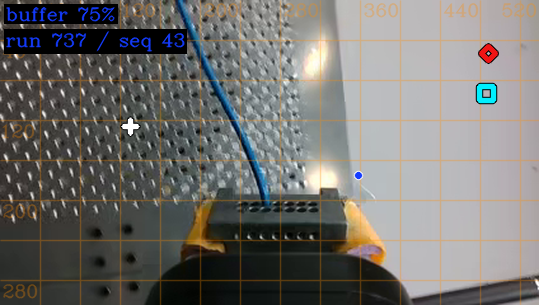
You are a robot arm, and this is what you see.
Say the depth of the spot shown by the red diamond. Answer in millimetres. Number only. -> 488
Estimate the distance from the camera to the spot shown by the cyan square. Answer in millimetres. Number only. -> 488
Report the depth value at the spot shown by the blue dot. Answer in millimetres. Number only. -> 462
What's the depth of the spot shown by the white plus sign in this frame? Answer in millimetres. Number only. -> 407
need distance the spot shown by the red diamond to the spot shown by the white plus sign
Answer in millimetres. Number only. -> 445
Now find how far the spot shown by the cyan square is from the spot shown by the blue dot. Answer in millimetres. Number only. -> 200
